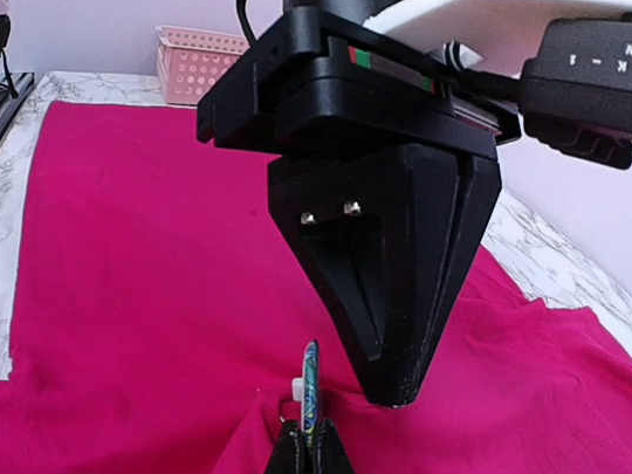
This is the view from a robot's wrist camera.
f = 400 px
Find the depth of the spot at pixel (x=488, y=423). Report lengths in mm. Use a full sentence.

The spot at pixel (x=488, y=423) lies at roughly 203 mm from the camera.

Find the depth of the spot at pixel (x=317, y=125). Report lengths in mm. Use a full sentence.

The spot at pixel (x=317, y=125) lies at roughly 80 mm from the camera.

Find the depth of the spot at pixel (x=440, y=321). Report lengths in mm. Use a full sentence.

The spot at pixel (x=440, y=321) lies at roughly 110 mm from the camera.

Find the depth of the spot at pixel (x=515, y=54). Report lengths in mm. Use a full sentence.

The spot at pixel (x=515, y=54) lies at roughly 88 mm from the camera.

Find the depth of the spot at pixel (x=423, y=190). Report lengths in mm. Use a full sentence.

The spot at pixel (x=423, y=190) lies at roughly 93 mm from the camera.

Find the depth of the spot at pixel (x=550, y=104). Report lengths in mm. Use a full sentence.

The spot at pixel (x=550, y=104) lies at roughly 63 mm from the camera.

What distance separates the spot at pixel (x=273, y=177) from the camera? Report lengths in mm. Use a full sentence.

The distance between the camera and the spot at pixel (x=273, y=177) comes out to 133 mm.

